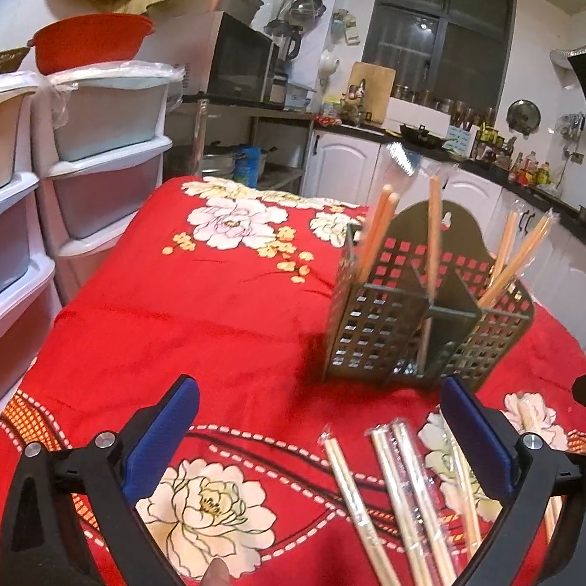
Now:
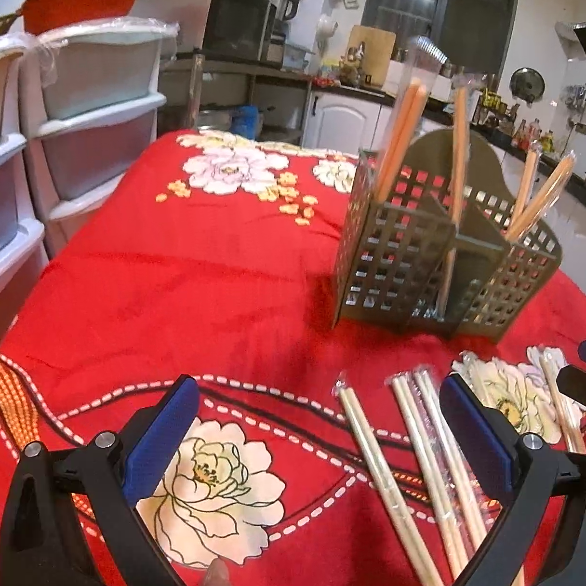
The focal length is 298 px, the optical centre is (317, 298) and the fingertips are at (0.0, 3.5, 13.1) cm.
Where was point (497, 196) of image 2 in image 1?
[476, 259]
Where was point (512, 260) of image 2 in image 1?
[485, 323]
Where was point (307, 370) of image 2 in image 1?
[297, 422]
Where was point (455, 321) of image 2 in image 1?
[433, 376]
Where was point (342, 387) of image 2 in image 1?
[327, 438]
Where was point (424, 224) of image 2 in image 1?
[401, 299]
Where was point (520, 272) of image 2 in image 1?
[494, 332]
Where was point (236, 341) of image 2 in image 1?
[236, 396]
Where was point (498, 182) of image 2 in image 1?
[477, 246]
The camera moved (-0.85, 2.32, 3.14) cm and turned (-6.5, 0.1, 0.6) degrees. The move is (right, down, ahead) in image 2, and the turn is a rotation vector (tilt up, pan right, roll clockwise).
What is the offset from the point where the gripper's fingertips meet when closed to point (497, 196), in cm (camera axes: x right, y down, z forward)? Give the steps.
Same point in image 1: (476, 259)
Lens distortion: too large to triangulate
Depth by eye ≈ 22.5 cm
Right of the camera ≈ 16.5 cm
Down from the camera ≈ -9.3 cm
Offset = (right, down, depth) − fingertips = (16.5, -9.3, 22.5) − (0.0, 3.5, 13.1) = (16.5, -12.8, 9.4) cm
Would the fingertips close on that exact spot? no
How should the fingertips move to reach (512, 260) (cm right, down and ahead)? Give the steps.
Same point in image 1: (485, 323)
Lens distortion: too large to triangulate
Depth by eye ≈ 19.0 cm
Right of the camera ≈ 14.9 cm
Down from the camera ≈ -2.9 cm
Offset = (right, down, depth) − fingertips = (14.9, -2.9, 19.0) − (0.0, 3.5, 13.1) = (14.9, -6.4, 5.9) cm
Would the fingertips close on that exact spot? no
